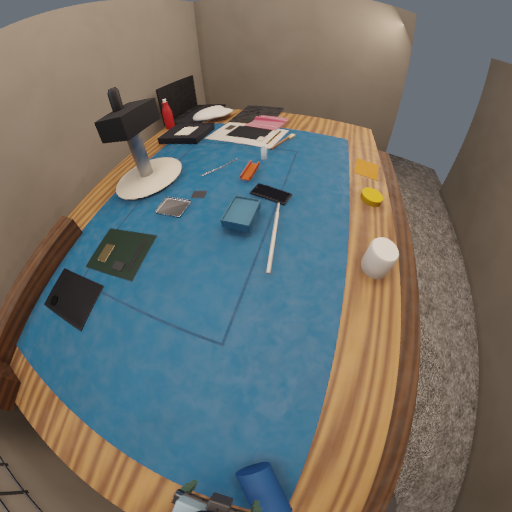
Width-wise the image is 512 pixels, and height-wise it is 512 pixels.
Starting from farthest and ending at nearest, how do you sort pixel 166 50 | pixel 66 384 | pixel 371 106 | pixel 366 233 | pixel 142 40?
pixel 371 106 → pixel 166 50 → pixel 142 40 → pixel 366 233 → pixel 66 384

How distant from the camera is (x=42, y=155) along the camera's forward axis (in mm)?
697

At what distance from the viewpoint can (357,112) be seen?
1.655 meters

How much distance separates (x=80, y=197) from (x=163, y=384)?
47.83 inches

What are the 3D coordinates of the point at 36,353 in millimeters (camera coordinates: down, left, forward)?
(351, 791, 476)

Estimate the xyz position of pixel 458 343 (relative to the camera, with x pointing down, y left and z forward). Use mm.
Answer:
(641, -1484, 1082)

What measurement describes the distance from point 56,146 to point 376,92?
2.404 m

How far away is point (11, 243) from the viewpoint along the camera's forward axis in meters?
0.639

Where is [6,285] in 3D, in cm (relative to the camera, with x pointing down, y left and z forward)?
(15.1, 127.3, 62.5)

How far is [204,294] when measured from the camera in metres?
0.627

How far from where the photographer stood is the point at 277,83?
1.672 m

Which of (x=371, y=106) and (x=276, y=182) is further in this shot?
(x=371, y=106)

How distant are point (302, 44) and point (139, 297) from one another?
2188 mm

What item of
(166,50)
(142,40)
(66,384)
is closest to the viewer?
(66,384)

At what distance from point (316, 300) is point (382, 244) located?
26.6 centimetres

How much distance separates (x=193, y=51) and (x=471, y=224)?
3.115m

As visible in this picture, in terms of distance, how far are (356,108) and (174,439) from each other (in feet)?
8.088

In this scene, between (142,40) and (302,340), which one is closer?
(302,340)

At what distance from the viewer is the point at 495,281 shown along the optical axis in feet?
3.313

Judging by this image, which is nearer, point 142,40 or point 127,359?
point 127,359

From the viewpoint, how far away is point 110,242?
2.483 ft

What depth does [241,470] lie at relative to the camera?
33.0 cm

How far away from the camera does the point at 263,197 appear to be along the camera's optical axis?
856 millimetres
